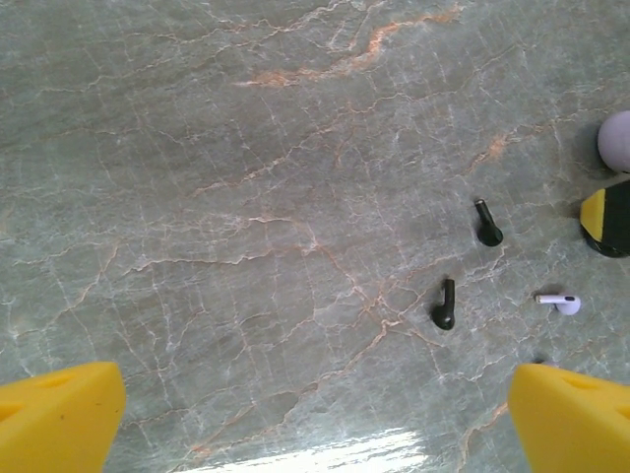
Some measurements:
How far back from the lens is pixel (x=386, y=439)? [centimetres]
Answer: It's about 23.2 centimetres away.
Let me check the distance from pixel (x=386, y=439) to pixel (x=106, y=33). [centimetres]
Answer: Roughly 27.8 centimetres.
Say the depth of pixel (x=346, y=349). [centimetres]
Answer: 23.0 centimetres, roughly.
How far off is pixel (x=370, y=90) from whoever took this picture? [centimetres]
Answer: About 25.0 centimetres.
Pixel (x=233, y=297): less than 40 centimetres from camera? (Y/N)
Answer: Y.
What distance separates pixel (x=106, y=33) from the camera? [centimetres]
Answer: I'd say 20.3 centimetres.
